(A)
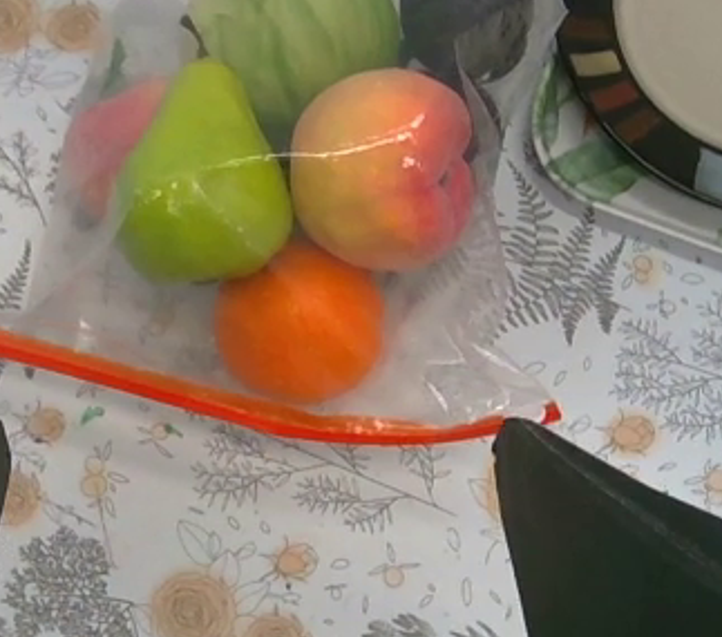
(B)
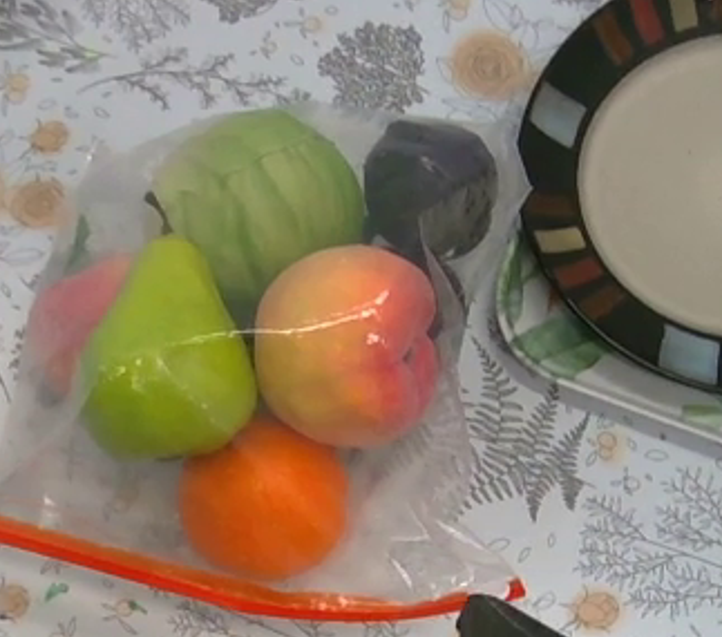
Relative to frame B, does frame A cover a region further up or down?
down
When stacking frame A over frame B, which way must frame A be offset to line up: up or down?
down
